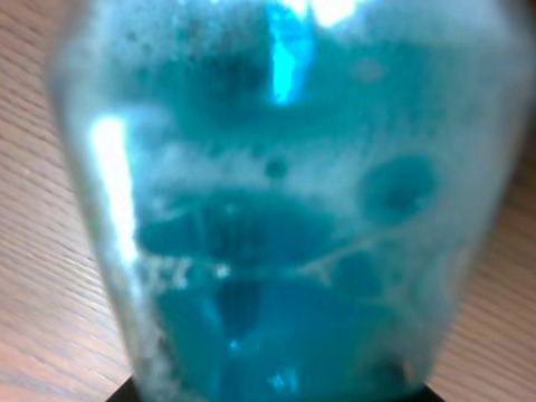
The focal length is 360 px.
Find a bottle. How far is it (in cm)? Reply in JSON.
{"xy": [293, 130], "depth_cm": 9.6}
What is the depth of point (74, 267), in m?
0.13
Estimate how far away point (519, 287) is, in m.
0.11
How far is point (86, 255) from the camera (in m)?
0.12
